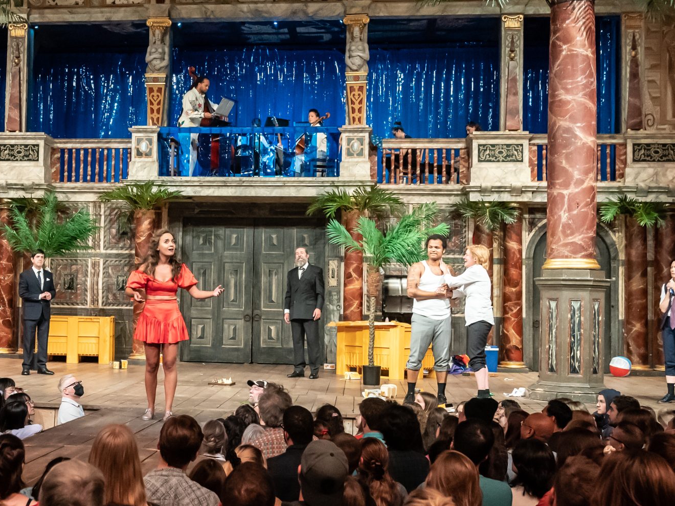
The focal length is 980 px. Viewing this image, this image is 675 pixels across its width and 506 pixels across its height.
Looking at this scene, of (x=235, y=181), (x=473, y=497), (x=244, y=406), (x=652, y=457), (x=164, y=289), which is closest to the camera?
(x=652, y=457)

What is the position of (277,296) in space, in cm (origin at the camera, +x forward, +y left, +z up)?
(1648, 101, -73)

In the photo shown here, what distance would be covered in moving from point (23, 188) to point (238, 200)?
3.63m

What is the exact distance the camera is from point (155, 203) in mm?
16024

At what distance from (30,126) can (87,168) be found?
2.81 meters

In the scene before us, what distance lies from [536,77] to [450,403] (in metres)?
11.0

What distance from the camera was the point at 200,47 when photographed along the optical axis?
19.0m

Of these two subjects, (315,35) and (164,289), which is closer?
(164,289)

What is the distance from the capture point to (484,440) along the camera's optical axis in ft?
14.4

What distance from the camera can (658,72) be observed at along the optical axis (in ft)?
53.3

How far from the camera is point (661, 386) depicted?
13.2m

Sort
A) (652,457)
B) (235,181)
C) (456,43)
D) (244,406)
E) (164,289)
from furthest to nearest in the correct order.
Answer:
(456,43) > (235,181) > (164,289) > (244,406) > (652,457)

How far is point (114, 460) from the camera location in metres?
3.31

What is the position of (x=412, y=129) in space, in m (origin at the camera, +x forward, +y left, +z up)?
(18.98, -1.43, 2.39)

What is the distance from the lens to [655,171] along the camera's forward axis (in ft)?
52.2

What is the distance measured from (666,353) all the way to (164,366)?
542 cm

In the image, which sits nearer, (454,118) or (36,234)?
(36,234)

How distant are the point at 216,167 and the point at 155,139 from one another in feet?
3.69

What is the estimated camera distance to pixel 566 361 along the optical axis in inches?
385

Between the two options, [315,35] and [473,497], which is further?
[315,35]

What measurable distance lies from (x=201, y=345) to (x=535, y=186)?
6037mm

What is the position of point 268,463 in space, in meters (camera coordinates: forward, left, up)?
(4.54, 0.32, -0.96)

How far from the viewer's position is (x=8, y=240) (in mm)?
15872
